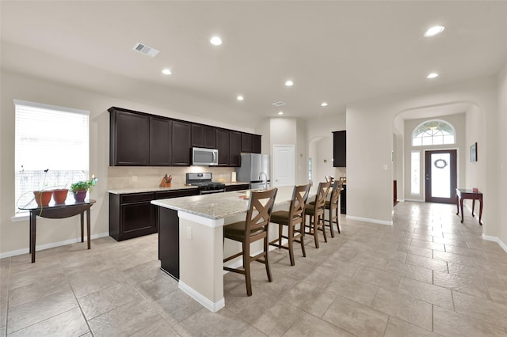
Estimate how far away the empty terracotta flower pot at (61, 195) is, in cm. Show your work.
Edge pixels: (52, 193), (68, 193)
Real size ≈ 23.0 cm
Apparent size = 68 - 52 = 16 px
Focal length ≈ 220 px
Depth = focal length * real size / apparent size = 220 * 23.0 / 16 = 316.2 cm
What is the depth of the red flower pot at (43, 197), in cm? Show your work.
Edge pixels: (33, 193), (52, 193)
Real size ≈ 26.5 cm
Apparent size = 52 - 33 = 19 px
Depth = focal length * real size / apparent size = 220 * 26.5 / 19 = 306.8 cm
